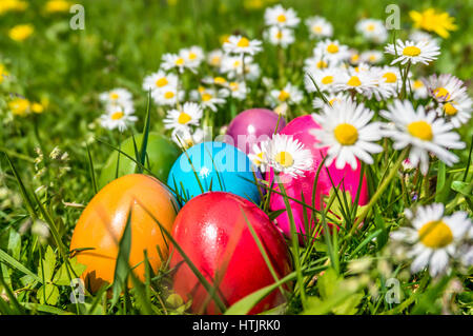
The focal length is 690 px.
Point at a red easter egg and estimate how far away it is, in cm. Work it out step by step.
Location: (226, 252)
Opposite edges: (186, 203), (273, 307)
Apparent size = √((273 - 186)² + (307 - 203)²) = 136 px
Physical size ≈ 5.1 cm
Distance from the camera = focal length · physical size / apparent size = 690 · 5.1 / 136 = 25.9 cm
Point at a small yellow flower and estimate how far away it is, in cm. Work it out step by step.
Location: (433, 21)
Opposite edges: (409, 15), (456, 27)
Apparent size = √((456 - 409)² + (27 - 15)²) = 49 px
Physical size ≈ 3.3 cm
Distance from the camera = focal length · physical size / apparent size = 690 · 3.3 / 49 = 46.5 cm
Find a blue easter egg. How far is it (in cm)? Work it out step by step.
Location: (213, 172)
Opposite edges: (170, 170), (260, 174)
Apparent size = √((260 - 170)² + (174 - 170)²) = 90 px
Physical size ≈ 4.1 cm
Distance from the camera = focal length · physical size / apparent size = 690 · 4.1 / 90 = 31.4 cm
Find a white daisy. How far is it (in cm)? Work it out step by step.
Location: (420, 134)
Opposite edges: (382, 111), (457, 159)
Apparent size = √((457 - 382)² + (159 - 111)²) = 89 px
Physical size ≈ 3.0 cm
Distance from the camera = focal length · physical size / apparent size = 690 · 3.0 / 89 = 23.3 cm
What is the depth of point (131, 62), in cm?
55.1
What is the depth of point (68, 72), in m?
0.56
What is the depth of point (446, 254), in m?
0.23
